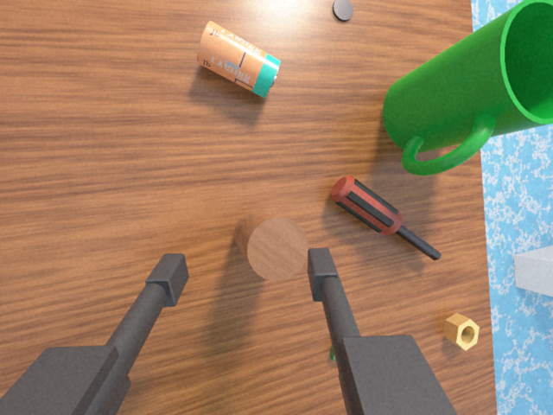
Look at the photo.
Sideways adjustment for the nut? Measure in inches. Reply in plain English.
7.1 inches right, approximately.
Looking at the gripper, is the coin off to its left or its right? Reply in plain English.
That's right.
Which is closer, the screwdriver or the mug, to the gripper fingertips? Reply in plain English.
The answer is the screwdriver.
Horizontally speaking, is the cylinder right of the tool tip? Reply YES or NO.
YES
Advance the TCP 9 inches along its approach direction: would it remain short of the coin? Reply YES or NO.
NO
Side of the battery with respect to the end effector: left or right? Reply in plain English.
Left, judging by the image.
